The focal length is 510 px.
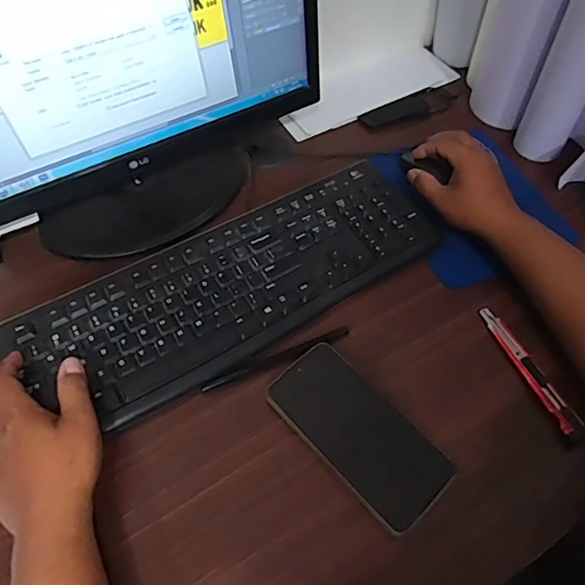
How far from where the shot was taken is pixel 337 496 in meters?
0.423

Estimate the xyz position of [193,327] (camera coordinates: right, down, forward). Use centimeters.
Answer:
(-9.4, 3.3, 49.5)

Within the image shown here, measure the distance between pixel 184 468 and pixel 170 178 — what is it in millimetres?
342

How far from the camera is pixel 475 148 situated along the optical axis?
0.548 meters

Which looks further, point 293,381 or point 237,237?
point 237,237

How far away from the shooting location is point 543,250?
473 mm

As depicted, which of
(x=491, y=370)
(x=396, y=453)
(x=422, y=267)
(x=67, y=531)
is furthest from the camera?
(x=422, y=267)

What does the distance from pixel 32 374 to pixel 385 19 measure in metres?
0.697

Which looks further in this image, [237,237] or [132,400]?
[237,237]

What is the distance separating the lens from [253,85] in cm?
53.4

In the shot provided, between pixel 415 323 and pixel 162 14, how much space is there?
0.370 m

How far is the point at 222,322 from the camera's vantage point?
495mm

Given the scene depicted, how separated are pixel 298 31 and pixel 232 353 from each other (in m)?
0.334

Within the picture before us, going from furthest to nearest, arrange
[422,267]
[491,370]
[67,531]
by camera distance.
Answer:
[422,267], [491,370], [67,531]

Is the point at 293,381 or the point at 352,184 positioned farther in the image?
the point at 352,184

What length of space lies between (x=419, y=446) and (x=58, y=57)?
0.439m

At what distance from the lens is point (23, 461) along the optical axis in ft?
1.269

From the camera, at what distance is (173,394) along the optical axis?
0.474 meters

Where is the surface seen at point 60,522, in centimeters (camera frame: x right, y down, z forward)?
(-15.8, 15.7, 36.7)

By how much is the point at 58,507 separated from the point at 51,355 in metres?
0.154

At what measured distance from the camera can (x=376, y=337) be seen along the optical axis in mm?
506

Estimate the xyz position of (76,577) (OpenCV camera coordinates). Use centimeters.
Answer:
(-14.1, 18.6, 35.1)

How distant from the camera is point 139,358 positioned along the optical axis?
48.0 centimetres
